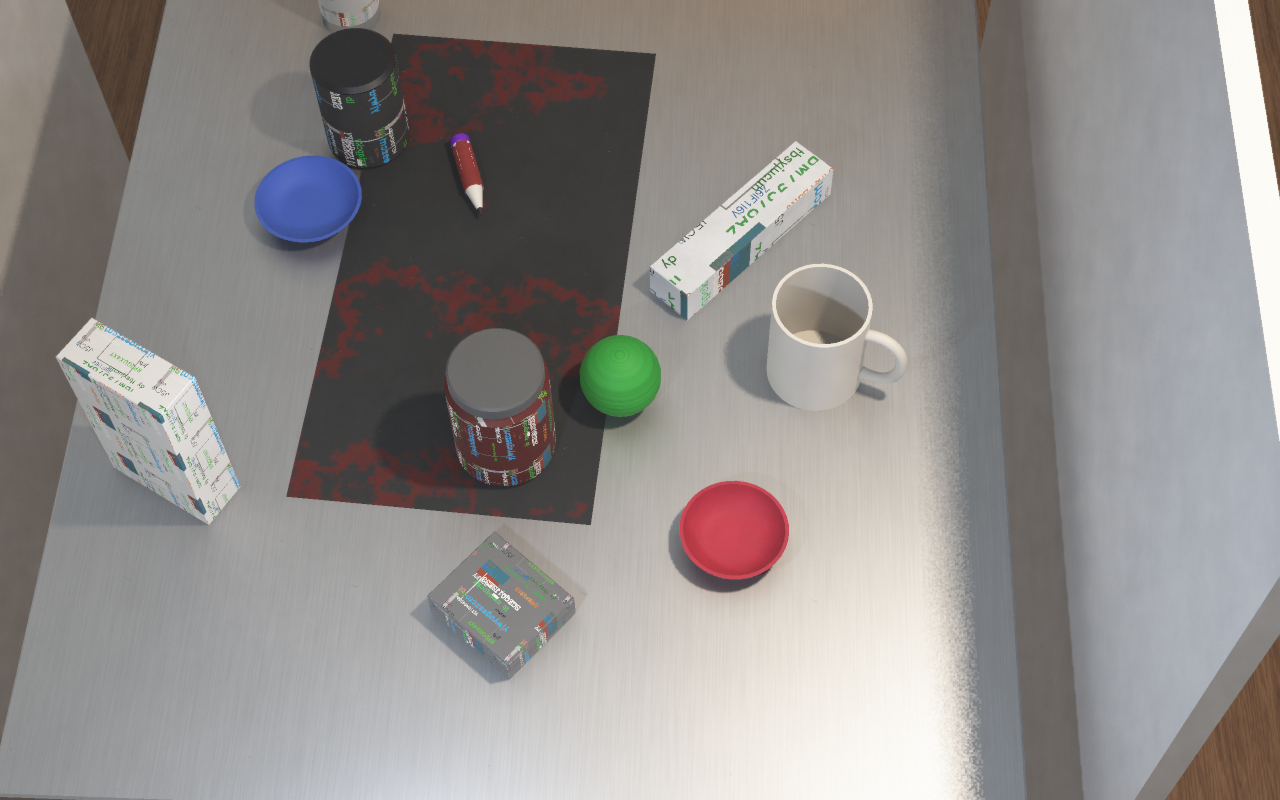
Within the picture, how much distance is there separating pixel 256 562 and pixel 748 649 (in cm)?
39.5

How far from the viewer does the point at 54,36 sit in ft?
6.813

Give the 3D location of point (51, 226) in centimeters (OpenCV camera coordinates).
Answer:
(-64.8, -19.1, 208.5)

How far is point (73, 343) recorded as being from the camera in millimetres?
1403

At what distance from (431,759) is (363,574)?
0.541 feet

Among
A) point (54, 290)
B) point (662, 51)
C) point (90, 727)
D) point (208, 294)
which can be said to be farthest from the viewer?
point (54, 290)

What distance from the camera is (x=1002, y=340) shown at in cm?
190.1

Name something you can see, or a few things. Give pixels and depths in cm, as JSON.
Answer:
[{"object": "box", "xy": [501, 604], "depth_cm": 144.8}, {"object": "bowl", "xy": [308, 198], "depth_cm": 167.7}]

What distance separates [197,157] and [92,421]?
0.331m

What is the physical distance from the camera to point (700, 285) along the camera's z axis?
1585 mm

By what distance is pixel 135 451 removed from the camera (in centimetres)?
147.3

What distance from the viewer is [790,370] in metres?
1.526

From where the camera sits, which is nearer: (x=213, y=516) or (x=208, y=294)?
(x=213, y=516)

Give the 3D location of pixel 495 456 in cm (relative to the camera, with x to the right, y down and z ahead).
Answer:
(-11.3, 4.4, 148.3)

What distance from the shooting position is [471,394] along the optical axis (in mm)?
1436

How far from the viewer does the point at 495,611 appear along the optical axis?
4.740 feet

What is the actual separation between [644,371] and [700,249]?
0.467ft

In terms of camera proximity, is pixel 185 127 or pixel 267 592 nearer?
pixel 267 592
